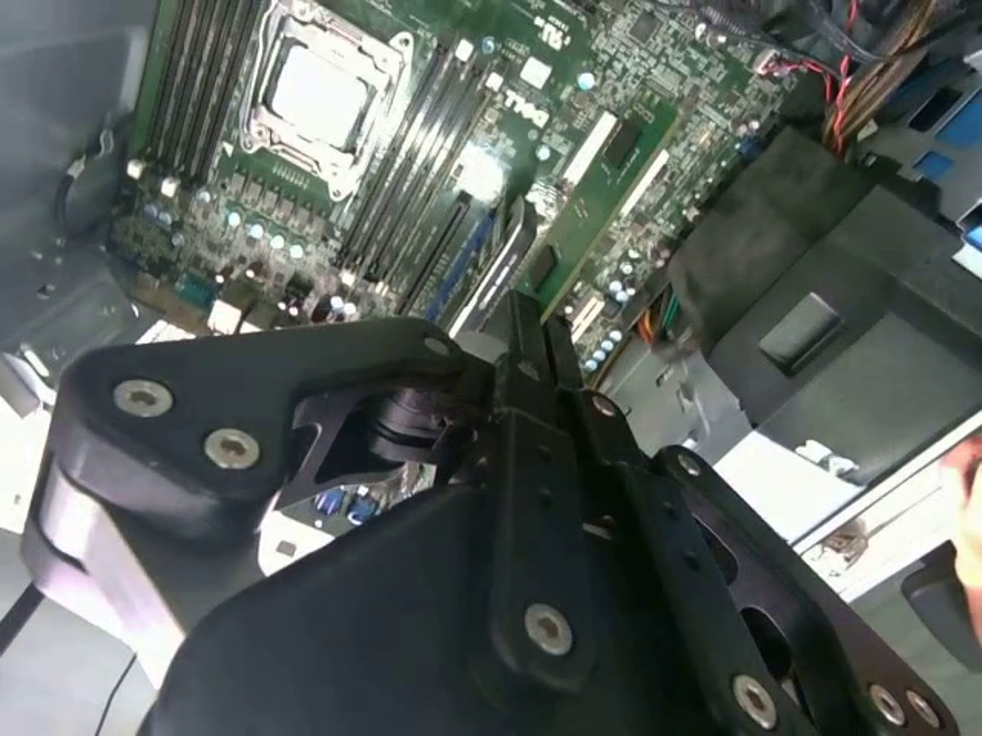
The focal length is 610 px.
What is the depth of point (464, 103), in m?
0.329
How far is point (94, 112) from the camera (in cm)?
31.4
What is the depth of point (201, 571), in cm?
6.7
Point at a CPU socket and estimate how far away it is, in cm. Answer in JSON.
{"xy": [329, 83], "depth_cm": 32.2}
